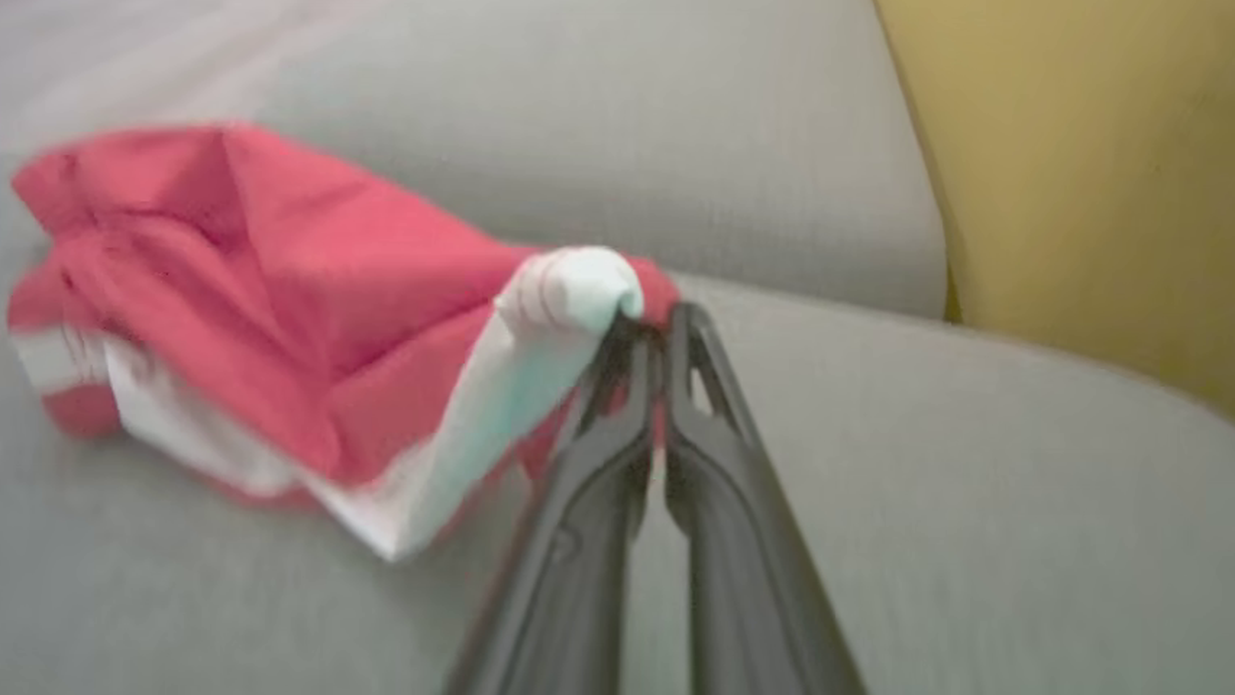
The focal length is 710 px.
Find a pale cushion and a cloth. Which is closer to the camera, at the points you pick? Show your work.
Pale cushion: pixel (1096, 572), depth ≈ 26.1 cm
Cloth: pixel (267, 316), depth ≈ 23.7 cm
Depths: 23.7 < 26.1
Closer: cloth
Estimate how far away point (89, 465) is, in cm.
22.6
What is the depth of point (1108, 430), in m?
0.337
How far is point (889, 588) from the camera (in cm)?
24.0
